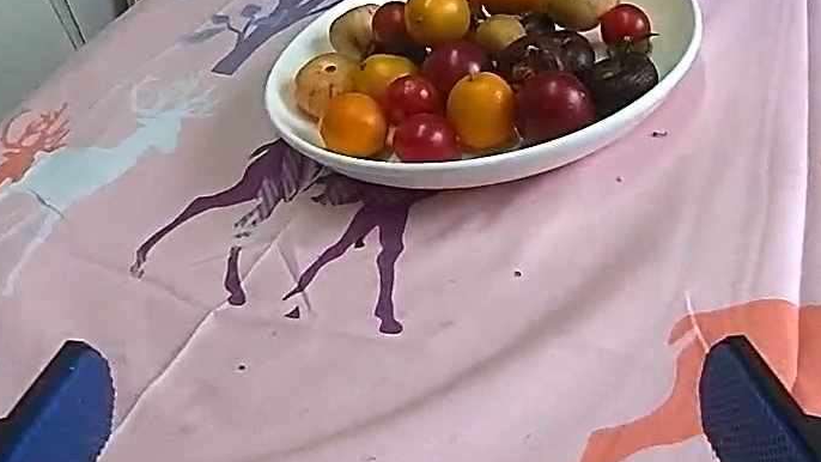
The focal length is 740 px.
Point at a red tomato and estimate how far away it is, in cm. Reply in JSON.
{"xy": [414, 93], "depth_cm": 38.3}
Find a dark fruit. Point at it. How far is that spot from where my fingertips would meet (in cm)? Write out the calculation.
Where the fingertips would meet: at (415, 343), depth ≈ 12.9 cm
Dark fruit: at (554, 104), depth ≈ 34.3 cm
Ahead = object depth - fingertip depth = 34.3 - 12.9 = 21.4 cm
Right of the fingertips ≈ 6.7 cm
Down from the fingertips ≈ -5.3 cm
Straight-line distance = √(ahead² + right² + down²) = √(21.4² + 6.7² + (-5.3)²) = 23.0 cm
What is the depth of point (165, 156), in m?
0.478
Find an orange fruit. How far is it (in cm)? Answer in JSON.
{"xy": [480, 104], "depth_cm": 36.2}
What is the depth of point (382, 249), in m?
0.346
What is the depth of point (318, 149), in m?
0.401
